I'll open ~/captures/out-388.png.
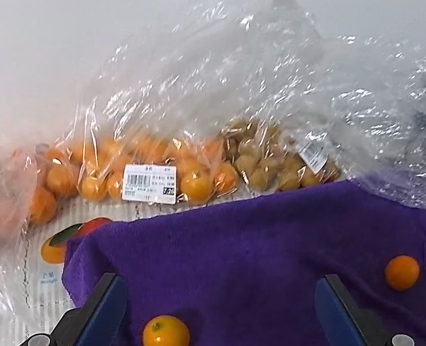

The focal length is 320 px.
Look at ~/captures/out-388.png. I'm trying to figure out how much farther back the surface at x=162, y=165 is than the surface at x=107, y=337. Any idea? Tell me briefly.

235 millimetres farther.

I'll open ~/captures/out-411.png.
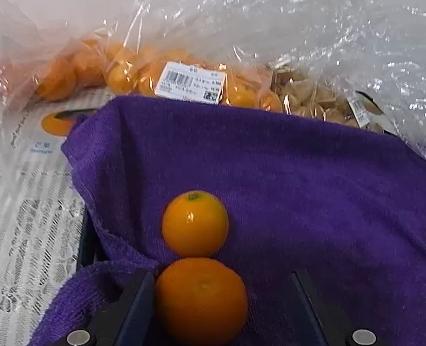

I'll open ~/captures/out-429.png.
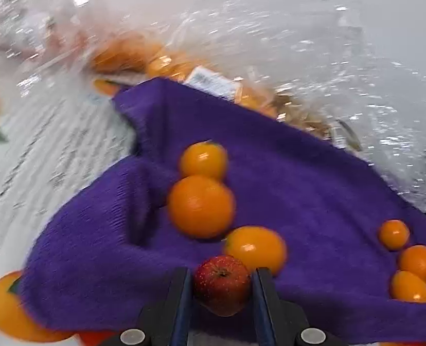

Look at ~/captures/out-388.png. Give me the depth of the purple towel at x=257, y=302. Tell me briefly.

The camera is 240 millimetres from the purple towel at x=257, y=302.

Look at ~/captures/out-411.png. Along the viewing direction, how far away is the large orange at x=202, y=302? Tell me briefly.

Roughly 115 millimetres.

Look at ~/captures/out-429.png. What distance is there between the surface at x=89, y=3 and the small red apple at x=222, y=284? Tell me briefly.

303 millimetres or so.

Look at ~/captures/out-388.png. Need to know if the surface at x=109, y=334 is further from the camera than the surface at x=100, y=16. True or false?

False.

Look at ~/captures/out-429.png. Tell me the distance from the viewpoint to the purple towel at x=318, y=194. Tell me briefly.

About 303 millimetres from the camera.

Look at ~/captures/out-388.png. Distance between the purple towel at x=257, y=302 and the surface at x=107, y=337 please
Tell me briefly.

Roughly 180 millimetres in a straight line.

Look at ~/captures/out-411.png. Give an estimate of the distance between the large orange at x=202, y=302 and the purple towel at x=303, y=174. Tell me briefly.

Looks like 156 millimetres.

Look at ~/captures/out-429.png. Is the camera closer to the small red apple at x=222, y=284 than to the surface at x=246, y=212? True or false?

True.

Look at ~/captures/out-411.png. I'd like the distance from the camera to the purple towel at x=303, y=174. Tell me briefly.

Looks like 242 millimetres.

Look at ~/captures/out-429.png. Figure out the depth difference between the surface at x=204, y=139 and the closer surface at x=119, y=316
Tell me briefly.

Approximately 163 millimetres.

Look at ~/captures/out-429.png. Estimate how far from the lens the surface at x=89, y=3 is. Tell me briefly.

Looks like 276 millimetres.

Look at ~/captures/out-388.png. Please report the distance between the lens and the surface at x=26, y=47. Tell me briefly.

Depth: 295 millimetres.

